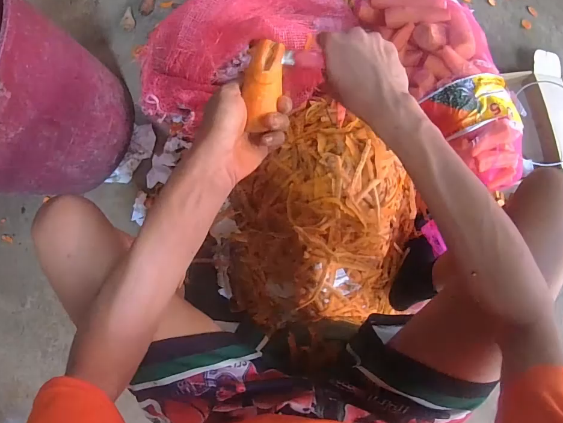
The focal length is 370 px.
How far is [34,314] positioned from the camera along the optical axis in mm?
894

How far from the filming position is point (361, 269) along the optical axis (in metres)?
0.683

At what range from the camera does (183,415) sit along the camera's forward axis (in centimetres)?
38.6

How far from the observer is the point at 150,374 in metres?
0.380

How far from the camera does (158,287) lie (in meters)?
0.328

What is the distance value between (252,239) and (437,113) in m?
0.439

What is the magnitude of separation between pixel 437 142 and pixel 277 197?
0.361 metres

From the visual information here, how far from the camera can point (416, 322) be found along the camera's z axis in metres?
0.462

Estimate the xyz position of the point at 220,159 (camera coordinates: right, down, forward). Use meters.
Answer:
(-0.056, -0.048, 0.338)

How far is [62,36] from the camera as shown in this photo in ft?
1.815

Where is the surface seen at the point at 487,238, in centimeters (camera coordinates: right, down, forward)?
(19.3, 2.4, 30.6)

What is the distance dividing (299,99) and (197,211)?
451mm

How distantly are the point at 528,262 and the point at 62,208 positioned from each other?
18.71 inches

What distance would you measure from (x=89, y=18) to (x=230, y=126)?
94.1cm

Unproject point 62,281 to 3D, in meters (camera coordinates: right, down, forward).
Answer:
(-0.232, 0.076, 0.345)

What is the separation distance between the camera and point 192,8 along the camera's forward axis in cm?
72.0

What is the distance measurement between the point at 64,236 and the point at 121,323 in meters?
0.118

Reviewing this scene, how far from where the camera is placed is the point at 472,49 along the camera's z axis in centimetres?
63.4
